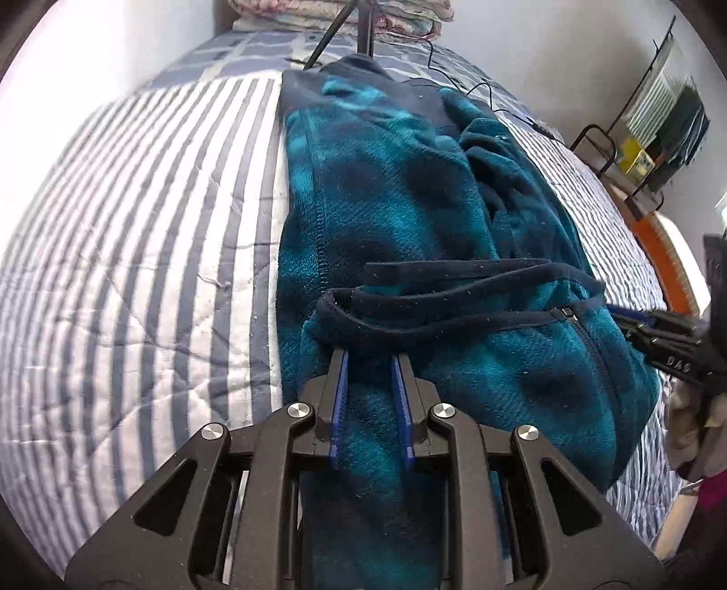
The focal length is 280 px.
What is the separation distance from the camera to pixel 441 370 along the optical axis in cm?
12.2

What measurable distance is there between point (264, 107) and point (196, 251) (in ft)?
0.69

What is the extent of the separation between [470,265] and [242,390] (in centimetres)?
13.2

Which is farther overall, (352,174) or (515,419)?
(352,174)

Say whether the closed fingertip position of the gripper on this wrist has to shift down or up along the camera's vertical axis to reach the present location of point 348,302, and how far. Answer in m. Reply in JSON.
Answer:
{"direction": "up", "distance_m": 0.029}

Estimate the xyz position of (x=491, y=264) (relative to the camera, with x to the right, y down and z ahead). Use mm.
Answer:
(68, -13, 137)

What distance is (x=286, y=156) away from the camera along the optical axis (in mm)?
218

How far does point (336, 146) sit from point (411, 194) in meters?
0.06

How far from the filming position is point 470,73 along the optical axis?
712mm

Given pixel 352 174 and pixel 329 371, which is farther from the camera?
pixel 352 174

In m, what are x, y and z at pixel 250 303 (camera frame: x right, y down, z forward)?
(-0.063, 0.008, 0.151)

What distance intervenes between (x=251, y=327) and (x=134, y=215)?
140mm

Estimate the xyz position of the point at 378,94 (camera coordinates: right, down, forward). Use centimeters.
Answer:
(1.7, -20.0, 24.0)

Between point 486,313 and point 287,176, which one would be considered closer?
point 486,313

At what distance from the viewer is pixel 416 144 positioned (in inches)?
7.08

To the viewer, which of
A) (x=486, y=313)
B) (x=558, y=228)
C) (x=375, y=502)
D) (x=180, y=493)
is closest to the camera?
(x=180, y=493)

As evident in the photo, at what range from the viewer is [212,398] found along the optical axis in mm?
122

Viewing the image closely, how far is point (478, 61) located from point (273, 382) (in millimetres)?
1846

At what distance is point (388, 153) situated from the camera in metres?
0.18

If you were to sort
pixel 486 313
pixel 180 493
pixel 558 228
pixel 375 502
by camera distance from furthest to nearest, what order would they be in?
pixel 558 228 > pixel 486 313 > pixel 375 502 > pixel 180 493

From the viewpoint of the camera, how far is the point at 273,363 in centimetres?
13.8

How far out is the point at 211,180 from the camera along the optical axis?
7.50 inches

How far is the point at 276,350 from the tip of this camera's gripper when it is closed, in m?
0.05

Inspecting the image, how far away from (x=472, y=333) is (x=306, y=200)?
11.6cm

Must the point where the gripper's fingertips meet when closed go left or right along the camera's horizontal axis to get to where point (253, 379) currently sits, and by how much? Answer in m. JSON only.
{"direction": "left", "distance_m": 0.055}

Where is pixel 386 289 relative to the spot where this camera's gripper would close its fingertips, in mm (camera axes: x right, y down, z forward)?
(12, -35, 1)

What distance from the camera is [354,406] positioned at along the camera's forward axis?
114mm
